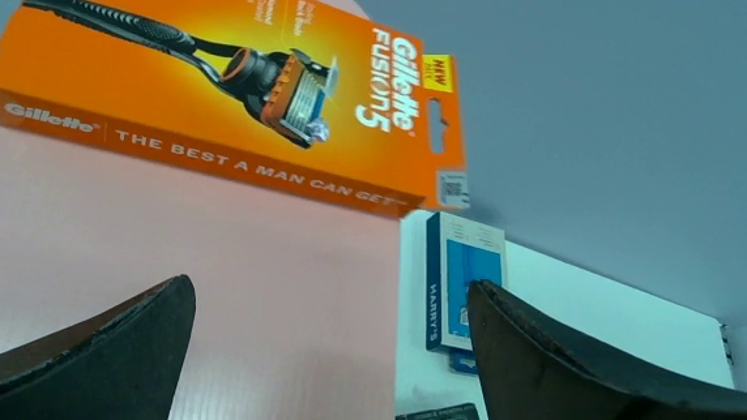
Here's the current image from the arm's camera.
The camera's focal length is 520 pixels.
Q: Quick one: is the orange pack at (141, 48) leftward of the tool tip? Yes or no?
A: Yes
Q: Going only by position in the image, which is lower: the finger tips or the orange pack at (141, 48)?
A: The finger tips
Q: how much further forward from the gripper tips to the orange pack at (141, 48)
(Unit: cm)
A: 8.4
